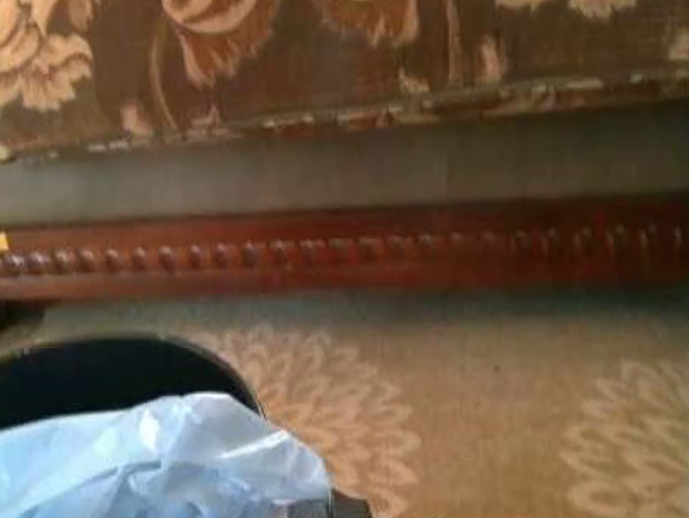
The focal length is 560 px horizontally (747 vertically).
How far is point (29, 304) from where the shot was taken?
0.969 m

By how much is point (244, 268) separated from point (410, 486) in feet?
1.047

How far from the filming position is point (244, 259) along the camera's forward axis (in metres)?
0.765

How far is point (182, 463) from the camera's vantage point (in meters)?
0.189

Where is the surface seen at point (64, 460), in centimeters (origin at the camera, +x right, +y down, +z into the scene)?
(-10.6, 5.7, 19.7)

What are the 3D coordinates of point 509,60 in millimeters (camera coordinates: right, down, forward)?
(168, -151, 611)

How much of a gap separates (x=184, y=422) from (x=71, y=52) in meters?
0.533

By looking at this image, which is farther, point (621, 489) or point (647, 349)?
point (647, 349)

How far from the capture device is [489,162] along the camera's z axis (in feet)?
2.402

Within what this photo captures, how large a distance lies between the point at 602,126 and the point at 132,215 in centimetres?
61.0

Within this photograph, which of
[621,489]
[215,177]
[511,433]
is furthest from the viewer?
[215,177]

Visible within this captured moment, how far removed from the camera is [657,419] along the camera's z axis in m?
0.679

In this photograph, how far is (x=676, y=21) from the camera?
1.985 ft

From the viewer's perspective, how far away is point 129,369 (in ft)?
1.032

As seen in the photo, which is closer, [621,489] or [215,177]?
[621,489]

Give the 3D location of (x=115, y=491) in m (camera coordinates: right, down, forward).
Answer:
(-0.081, 0.061, 0.186)

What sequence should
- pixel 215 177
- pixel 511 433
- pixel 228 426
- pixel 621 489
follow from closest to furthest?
1. pixel 228 426
2. pixel 621 489
3. pixel 511 433
4. pixel 215 177

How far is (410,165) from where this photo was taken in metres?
0.734

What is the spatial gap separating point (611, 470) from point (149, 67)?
0.600m

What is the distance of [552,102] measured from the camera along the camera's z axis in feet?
2.059

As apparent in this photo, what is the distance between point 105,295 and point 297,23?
0.417 m

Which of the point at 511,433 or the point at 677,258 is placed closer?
the point at 511,433

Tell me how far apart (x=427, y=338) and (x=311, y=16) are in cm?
38.6
